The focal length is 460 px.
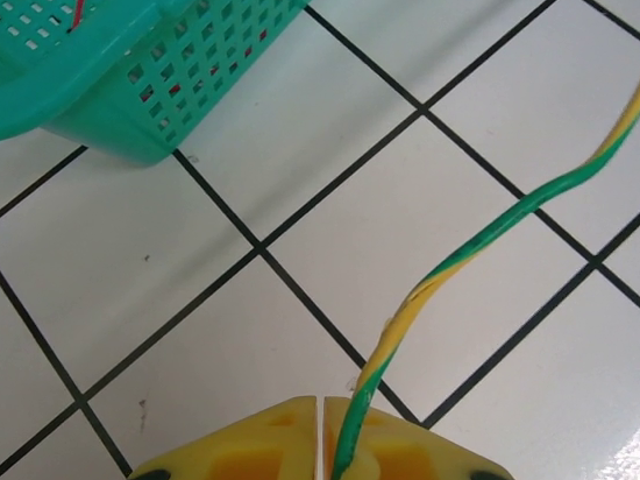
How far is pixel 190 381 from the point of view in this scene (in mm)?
189

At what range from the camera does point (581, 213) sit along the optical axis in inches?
7.78

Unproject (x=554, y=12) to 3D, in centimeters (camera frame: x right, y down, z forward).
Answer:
(11.5, -11.1, 22.8)

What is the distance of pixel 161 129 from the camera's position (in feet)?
0.624

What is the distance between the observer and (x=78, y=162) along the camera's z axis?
0.733 ft

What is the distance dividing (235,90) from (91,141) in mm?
86

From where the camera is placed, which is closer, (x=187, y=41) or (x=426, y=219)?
(x=187, y=41)

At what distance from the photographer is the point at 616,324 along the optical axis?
7.21 inches

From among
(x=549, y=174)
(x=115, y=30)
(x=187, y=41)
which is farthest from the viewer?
(x=549, y=174)

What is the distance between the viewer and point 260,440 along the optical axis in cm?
7.2

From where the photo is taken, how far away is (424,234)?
20.0 cm

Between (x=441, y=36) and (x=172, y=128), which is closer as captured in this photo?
(x=172, y=128)

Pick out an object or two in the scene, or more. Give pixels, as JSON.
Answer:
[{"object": "red cable", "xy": [80, 0]}]

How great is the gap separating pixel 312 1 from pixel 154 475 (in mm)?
237

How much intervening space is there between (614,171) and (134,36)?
7.74 inches

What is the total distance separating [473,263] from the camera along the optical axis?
0.194 m

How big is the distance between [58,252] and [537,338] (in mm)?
213

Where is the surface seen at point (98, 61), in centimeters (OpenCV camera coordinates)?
(-5.4, -4.4, 11.2)
